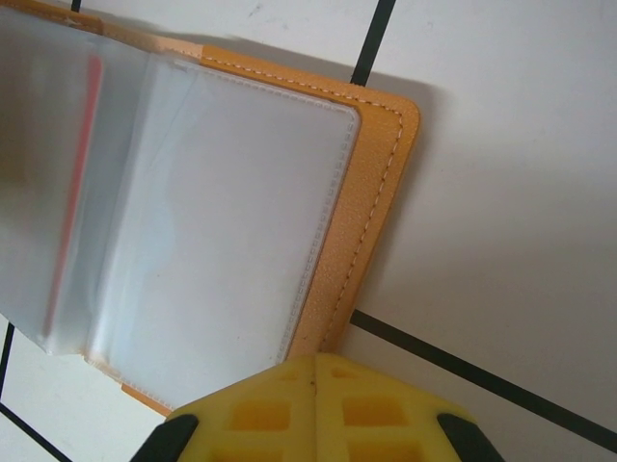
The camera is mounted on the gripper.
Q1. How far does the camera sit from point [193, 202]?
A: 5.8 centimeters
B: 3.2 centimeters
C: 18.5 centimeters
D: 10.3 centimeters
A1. D: 10.3 centimeters

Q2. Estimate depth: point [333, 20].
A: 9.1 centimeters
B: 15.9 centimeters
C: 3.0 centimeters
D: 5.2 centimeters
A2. A: 9.1 centimeters

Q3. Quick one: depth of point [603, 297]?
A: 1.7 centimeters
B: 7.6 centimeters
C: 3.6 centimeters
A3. B: 7.6 centimeters

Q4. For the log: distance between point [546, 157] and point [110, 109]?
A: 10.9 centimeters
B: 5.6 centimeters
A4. A: 10.9 centimeters

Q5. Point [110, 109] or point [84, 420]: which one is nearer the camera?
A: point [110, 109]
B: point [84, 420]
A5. A: point [110, 109]

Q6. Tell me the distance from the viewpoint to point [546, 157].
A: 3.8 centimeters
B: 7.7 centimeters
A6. B: 7.7 centimeters

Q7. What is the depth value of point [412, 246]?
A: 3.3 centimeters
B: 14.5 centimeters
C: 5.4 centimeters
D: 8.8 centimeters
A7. D: 8.8 centimeters

